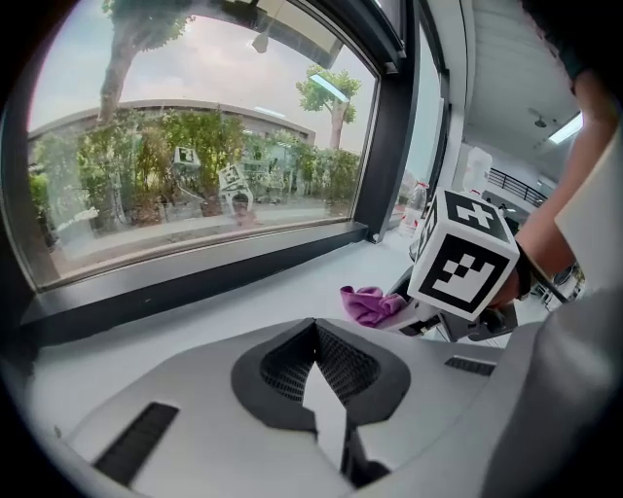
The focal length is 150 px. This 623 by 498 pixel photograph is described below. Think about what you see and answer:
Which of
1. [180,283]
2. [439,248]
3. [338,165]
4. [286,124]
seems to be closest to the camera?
[439,248]

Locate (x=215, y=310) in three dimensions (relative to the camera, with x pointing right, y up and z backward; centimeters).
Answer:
(-13.9, -9.1, -18.0)

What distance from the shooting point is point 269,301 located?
220 mm

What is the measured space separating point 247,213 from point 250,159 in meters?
0.108

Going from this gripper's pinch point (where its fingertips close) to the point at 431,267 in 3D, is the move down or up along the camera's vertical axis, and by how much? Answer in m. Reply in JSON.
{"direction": "up", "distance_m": 0.039}

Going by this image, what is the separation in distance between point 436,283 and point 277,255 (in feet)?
0.769

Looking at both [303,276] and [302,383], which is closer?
[302,383]

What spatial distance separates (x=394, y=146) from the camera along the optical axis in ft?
1.232

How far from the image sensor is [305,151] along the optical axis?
31.4 centimetres

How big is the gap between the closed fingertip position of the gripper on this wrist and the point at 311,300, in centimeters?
13.5

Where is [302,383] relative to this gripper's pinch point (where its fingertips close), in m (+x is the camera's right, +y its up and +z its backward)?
(-0.015, -0.045, 0.026)

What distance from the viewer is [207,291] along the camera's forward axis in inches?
7.48

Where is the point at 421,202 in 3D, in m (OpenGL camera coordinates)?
(0.544, 0.224, -0.611)

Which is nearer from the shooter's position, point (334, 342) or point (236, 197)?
point (334, 342)

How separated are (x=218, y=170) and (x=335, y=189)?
0.332 m

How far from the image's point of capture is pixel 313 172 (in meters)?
0.360

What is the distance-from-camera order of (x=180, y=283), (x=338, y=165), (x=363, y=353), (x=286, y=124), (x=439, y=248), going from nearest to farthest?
(x=363, y=353) < (x=439, y=248) < (x=180, y=283) < (x=286, y=124) < (x=338, y=165)

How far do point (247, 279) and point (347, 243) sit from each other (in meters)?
0.305

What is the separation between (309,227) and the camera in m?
0.402

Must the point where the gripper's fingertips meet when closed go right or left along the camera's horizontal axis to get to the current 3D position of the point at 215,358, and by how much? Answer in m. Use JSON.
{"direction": "left", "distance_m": 0.054}

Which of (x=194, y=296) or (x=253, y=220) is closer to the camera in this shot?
(x=194, y=296)

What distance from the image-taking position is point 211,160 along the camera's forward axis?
0.646ft

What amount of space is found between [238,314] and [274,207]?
23.2cm

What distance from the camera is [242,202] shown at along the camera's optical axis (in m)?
0.268

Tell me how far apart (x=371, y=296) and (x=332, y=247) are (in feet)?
0.683

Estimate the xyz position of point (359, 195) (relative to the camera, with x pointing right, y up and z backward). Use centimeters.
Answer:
(17.5, 19.5, -50.9)

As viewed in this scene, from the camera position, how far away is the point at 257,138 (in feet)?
0.758
